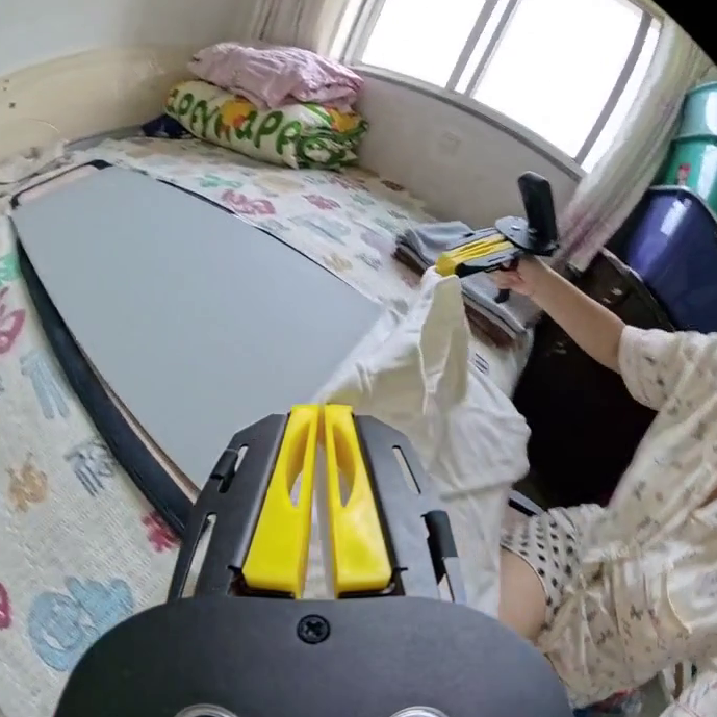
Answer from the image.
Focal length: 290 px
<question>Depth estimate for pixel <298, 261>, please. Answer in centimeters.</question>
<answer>roughly 65.1 centimeters</answer>
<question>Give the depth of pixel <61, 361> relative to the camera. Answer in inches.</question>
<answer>roughly 12.3 inches</answer>
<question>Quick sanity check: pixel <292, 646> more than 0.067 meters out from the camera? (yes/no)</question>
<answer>no</answer>
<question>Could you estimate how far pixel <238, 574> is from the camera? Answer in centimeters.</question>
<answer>roughly 5.2 centimeters</answer>
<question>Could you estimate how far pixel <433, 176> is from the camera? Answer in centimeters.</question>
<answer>roughly 149.4 centimeters</answer>
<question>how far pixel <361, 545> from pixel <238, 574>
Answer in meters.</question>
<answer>roughly 0.031 meters</answer>
